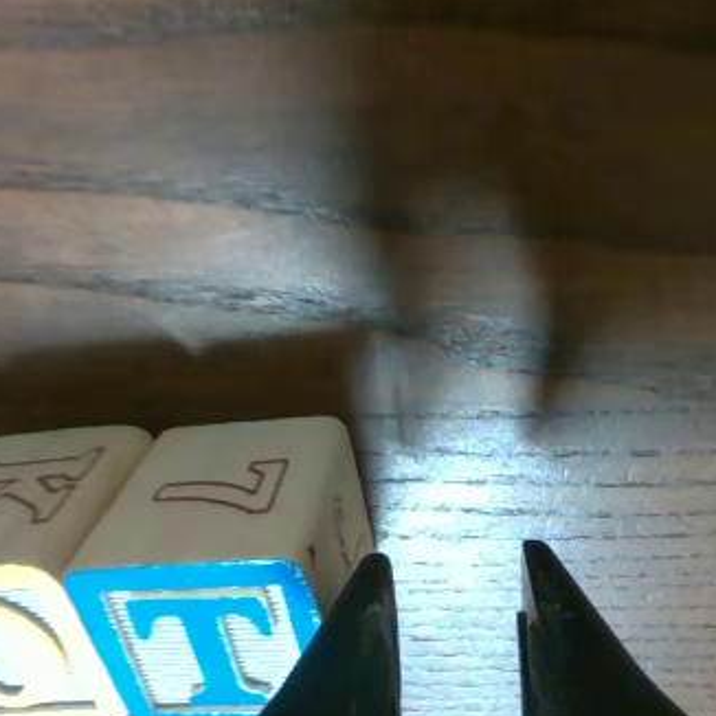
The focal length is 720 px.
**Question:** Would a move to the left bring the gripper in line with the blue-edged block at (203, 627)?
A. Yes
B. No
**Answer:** A

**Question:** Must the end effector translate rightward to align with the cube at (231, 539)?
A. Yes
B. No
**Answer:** B

